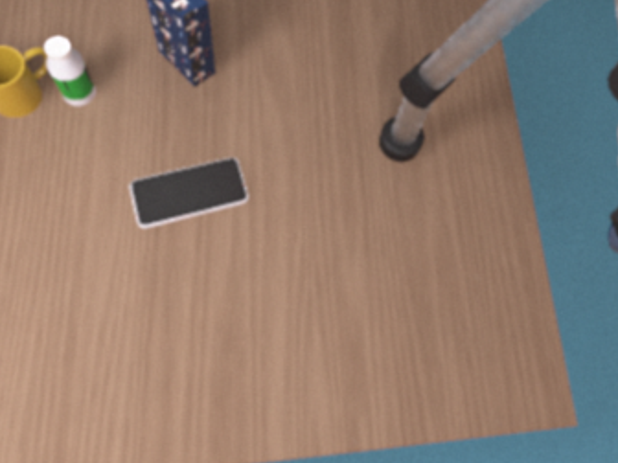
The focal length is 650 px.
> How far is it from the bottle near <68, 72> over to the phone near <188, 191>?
About 224 mm, straight-line.
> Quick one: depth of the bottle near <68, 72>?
It's roughly 922 mm from the lens.
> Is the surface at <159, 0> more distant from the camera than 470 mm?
Yes.
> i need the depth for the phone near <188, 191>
Depth: 963 mm.
